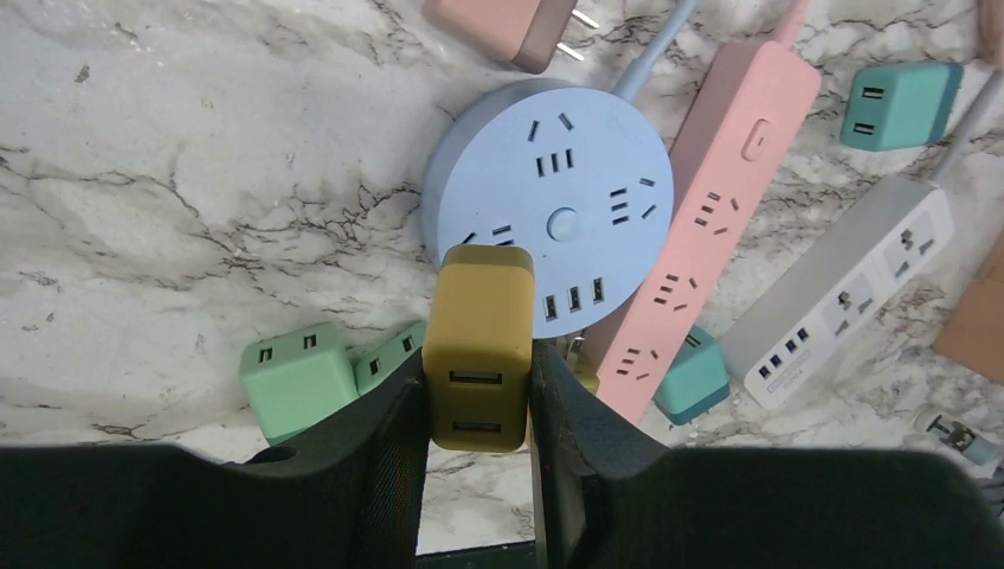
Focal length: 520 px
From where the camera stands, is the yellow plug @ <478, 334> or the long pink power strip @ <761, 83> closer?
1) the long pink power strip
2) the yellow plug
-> 2
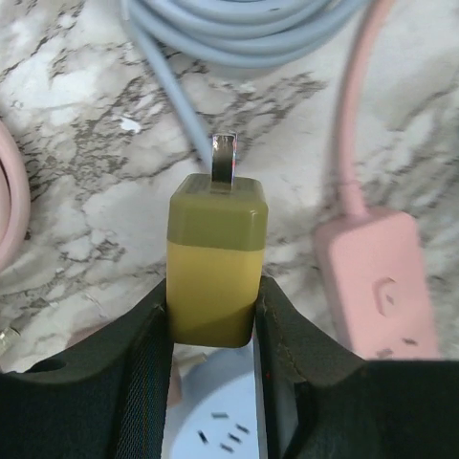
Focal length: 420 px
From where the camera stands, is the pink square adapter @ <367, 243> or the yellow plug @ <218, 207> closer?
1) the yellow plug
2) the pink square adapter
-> 1
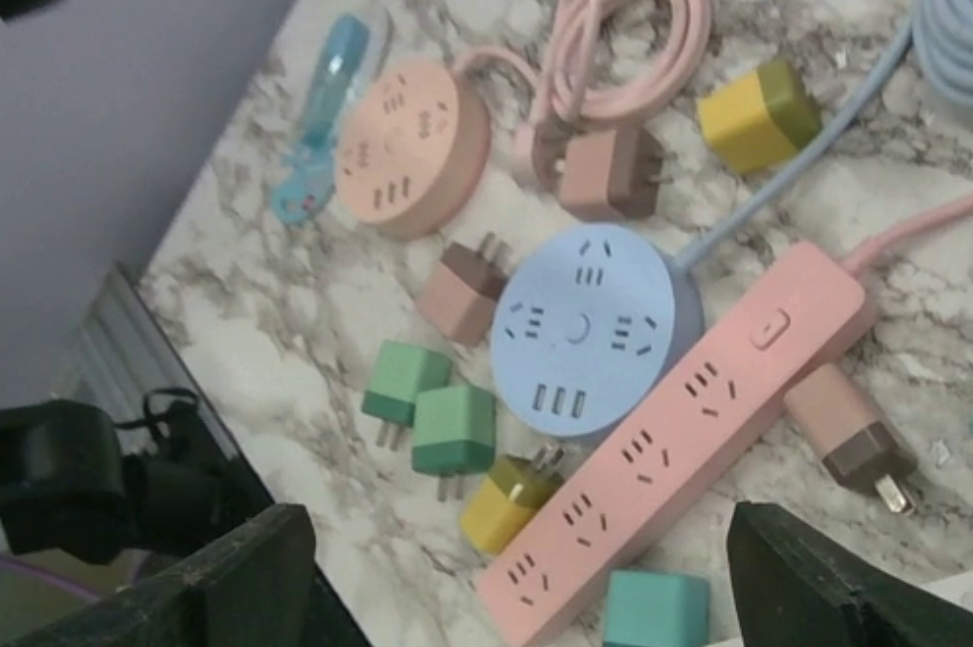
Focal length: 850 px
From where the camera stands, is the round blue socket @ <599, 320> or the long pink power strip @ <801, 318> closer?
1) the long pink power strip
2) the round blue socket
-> 1
